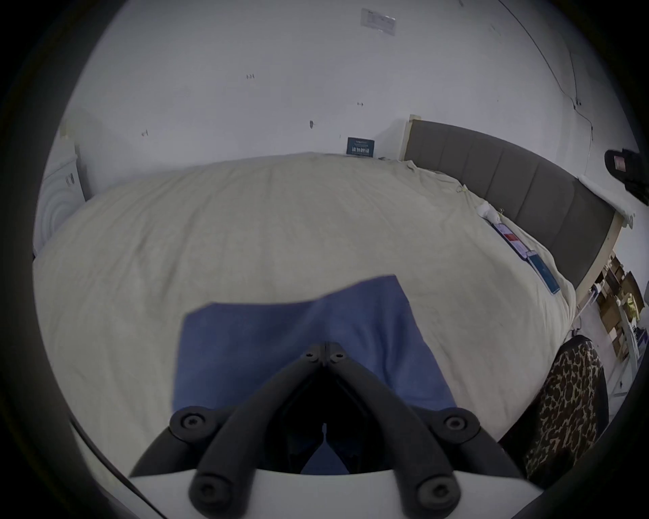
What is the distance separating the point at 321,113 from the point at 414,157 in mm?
573

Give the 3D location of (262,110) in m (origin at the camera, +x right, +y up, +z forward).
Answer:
(-0.323, 0.774, 0.761)

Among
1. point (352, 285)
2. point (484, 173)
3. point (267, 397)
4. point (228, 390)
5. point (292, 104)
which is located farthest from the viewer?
point (292, 104)

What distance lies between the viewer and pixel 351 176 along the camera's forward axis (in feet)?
1.919

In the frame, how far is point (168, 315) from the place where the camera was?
16.4 cm

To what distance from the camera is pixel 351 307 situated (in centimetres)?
19.7

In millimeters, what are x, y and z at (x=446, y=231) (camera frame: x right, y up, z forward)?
(269, 62, 369)

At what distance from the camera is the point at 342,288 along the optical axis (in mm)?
230

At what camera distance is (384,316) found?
189 millimetres

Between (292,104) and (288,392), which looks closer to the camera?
(288,392)

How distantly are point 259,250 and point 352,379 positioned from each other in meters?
0.230

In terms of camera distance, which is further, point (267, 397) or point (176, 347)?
point (176, 347)

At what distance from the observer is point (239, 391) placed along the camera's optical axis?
12.2 cm

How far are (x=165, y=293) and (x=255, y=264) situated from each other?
0.420ft

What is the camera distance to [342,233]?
0.318m

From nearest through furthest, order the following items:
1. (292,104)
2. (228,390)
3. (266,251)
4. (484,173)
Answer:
1. (228,390)
2. (266,251)
3. (484,173)
4. (292,104)

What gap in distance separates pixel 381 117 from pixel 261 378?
1.297 meters

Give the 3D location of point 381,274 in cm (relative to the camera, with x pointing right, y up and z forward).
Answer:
(7.7, -1.9, 25.6)

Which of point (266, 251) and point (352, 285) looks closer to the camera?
point (352, 285)

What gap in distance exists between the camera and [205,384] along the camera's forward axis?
0.120 meters

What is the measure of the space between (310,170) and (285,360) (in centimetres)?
60.9

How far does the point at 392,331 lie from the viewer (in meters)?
0.176

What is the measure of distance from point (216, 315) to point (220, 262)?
9.0cm
